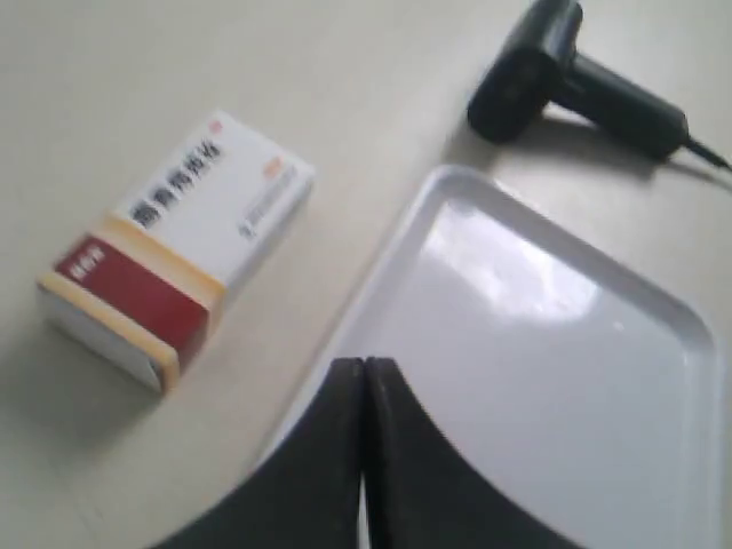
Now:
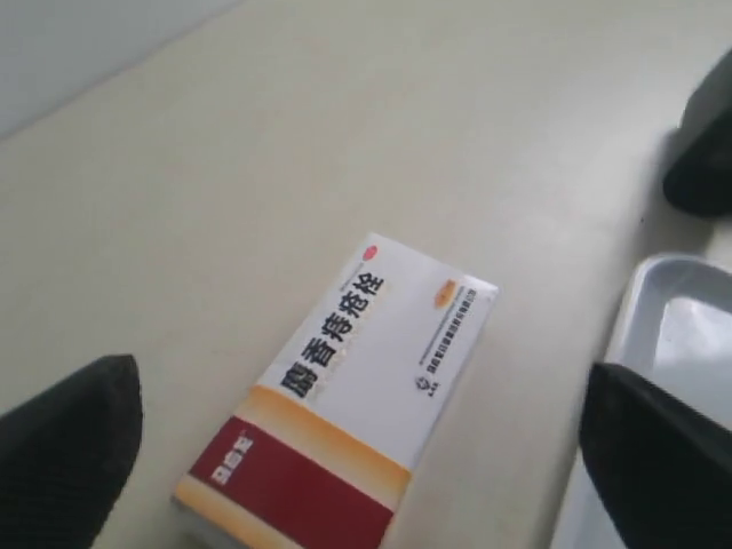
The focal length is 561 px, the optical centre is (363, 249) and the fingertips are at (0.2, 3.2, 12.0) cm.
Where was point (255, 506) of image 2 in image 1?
[102, 294]
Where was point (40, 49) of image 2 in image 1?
out of view
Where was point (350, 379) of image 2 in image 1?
[185, 218]
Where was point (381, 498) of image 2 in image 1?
[201, 301]
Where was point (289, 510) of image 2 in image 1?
[131, 298]
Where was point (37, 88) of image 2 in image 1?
out of view
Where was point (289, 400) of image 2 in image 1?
[135, 228]
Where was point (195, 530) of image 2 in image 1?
[55, 313]
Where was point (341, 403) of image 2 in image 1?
[180, 236]
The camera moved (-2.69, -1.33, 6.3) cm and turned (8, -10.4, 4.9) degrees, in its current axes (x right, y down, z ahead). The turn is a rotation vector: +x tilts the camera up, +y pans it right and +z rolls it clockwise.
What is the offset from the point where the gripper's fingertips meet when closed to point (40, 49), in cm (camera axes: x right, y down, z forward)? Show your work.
Match in image 1: out of view, so can't triangulate
Estimated depth ≈ 27.8 cm
Right of the camera ≈ -15.8 cm
Down from the camera ≈ -9.7 cm
Offset = (right, down, depth) − fingertips = (-15.8, -9.7, 27.8) − (0.2, 3.2, 12.0) = (-16.0, -12.9, 15.8) cm
Between the fingers? no
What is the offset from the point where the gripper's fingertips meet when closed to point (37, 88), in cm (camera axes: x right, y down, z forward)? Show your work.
Match in image 1: out of view, so can't triangulate
Estimated depth ≈ 28.7 cm
Right of the camera ≈ -16.5 cm
Down from the camera ≈ -8.1 cm
Offset = (right, down, depth) − fingertips = (-16.5, -8.1, 28.7) − (0.2, 3.2, 12.0) = (-16.7, -11.3, 16.7) cm
Between the fingers? no
